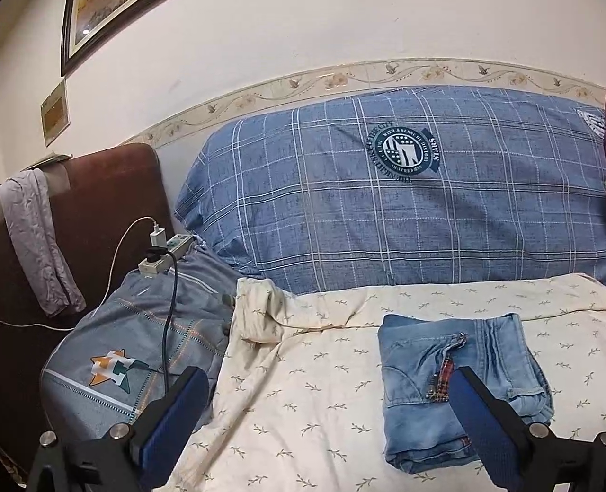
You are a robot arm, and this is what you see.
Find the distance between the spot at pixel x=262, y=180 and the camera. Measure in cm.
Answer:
Approximately 66.5 cm
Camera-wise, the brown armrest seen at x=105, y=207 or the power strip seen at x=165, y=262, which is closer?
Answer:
The power strip
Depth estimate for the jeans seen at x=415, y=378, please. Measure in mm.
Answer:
Approximately 295 mm
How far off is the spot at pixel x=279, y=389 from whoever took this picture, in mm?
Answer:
Approximately 411 mm
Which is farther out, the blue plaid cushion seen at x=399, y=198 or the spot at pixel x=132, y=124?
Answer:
The spot at pixel x=132, y=124
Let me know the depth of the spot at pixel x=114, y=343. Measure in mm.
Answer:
Approximately 398 mm
